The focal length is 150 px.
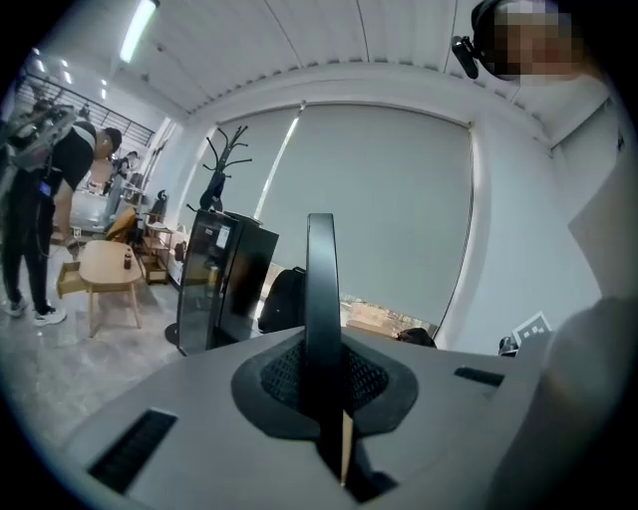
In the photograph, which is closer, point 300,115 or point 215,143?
point 300,115

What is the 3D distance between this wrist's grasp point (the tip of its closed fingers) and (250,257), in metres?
0.832

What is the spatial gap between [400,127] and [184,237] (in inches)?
114.25

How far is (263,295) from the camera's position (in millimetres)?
1371

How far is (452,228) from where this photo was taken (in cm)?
91.7

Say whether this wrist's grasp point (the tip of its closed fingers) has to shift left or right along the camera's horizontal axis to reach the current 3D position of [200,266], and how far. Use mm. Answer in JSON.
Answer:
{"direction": "left", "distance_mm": 672}

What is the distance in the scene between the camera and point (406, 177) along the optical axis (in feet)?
3.431

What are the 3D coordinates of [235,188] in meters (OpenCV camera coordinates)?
(-0.954, -0.740, 1.560)

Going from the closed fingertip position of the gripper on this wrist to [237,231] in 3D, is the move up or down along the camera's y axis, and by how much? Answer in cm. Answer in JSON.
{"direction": "up", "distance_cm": 15.5}

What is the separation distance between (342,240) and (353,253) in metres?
0.132

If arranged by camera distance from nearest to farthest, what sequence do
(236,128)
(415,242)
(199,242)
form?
(199,242) → (415,242) → (236,128)

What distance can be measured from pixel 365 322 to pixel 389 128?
1.856m

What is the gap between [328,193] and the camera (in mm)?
1226

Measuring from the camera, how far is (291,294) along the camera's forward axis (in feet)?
3.463

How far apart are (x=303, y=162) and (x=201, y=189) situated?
1632 millimetres

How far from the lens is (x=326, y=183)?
4.065 feet

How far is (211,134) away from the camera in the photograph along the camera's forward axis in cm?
195.5

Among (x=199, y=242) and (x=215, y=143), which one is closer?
(x=199, y=242)

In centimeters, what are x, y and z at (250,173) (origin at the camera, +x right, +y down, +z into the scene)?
(-75.8, -88.8, 151.6)

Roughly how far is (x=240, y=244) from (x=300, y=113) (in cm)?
177.4

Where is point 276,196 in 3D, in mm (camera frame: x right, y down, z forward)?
(-395, -534, 1378)

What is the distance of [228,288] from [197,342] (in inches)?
18.59

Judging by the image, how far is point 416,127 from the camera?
1030 millimetres

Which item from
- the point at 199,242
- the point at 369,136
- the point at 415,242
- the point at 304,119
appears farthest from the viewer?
the point at 304,119

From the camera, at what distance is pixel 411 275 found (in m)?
0.991

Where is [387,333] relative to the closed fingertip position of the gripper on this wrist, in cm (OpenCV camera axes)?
(45.8, 49.2, 78.1)

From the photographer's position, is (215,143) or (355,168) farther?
(215,143)
